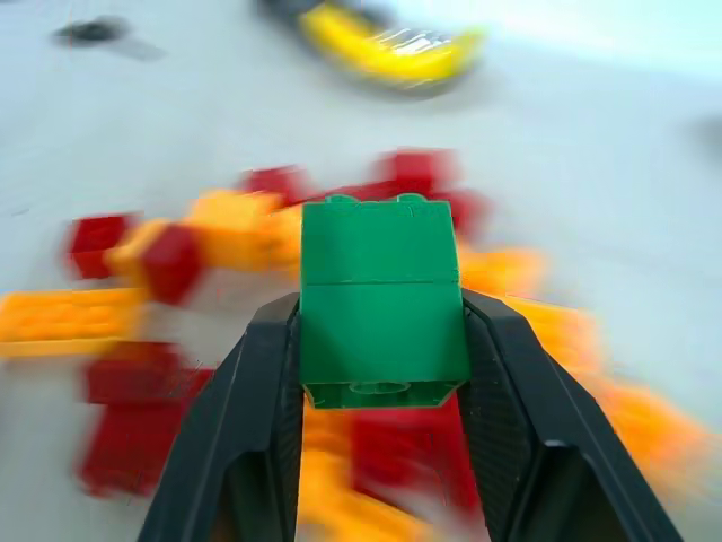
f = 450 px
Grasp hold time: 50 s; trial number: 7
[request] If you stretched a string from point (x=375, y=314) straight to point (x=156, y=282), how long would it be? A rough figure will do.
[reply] Somewhere around 152 millimetres.
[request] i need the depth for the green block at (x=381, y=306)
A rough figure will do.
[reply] About 88 millimetres.
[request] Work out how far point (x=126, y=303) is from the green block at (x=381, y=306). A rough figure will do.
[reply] I'd say 158 millimetres.
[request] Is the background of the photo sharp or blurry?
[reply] The background is blurry.
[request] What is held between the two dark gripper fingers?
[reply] A green block
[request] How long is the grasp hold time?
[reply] The grasp hold time is 50 s.
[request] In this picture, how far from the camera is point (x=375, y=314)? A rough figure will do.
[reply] Maybe 87 millimetres.
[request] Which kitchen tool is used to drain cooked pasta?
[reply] A colander
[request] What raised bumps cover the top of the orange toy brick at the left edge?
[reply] Studs
